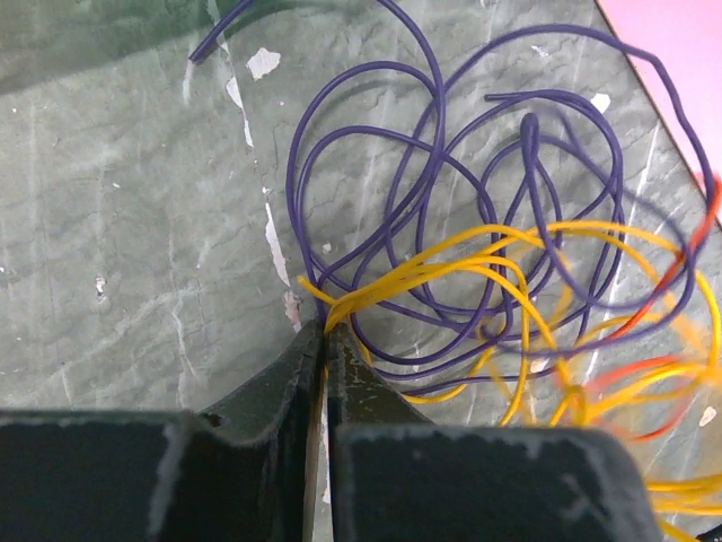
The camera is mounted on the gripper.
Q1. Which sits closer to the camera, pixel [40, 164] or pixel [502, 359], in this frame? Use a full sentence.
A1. Between pixel [40, 164] and pixel [502, 359], the one more in the foreground is pixel [40, 164].

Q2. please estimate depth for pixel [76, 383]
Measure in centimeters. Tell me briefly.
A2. Looking through the camera, pixel [76, 383] is about 13.3 cm away.

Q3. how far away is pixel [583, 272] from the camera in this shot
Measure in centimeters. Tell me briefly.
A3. Looking through the camera, pixel [583, 272] is about 18.1 cm away.

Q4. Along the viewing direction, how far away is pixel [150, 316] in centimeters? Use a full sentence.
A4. From the look of it, pixel [150, 316] is 13.5 cm from the camera.

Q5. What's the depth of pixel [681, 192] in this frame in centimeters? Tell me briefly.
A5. The camera sees pixel [681, 192] at a depth of 18.7 cm.

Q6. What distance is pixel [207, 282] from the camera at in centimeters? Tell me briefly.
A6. The camera sees pixel [207, 282] at a depth of 13.7 cm.

